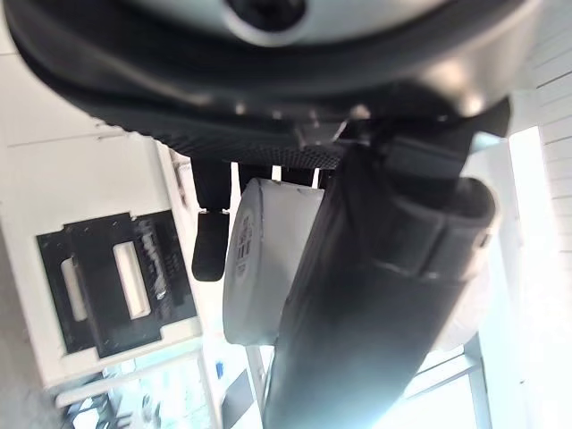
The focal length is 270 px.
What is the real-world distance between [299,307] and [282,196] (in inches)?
2.05

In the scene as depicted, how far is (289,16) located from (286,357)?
0.253ft

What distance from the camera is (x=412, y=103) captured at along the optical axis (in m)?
0.047

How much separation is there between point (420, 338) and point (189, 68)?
2.80 inches

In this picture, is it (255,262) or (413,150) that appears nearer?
(413,150)

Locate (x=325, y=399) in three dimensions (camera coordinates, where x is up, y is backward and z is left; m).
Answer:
(-0.048, -0.075, -0.007)

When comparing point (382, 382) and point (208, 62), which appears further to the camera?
point (382, 382)

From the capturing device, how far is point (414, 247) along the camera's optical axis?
5.2 cm

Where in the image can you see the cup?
(267, 259)

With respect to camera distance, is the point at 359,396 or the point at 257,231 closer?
the point at 359,396

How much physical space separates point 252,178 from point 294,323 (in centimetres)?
7.5

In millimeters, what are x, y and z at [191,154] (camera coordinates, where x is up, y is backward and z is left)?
(25, -98, 39)

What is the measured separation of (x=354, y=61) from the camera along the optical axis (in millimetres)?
43

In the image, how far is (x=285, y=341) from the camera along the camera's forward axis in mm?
78

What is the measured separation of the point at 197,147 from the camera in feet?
0.264

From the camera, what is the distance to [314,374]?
7.1 centimetres

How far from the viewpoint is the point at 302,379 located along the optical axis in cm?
7.4

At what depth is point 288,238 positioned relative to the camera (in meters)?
0.102
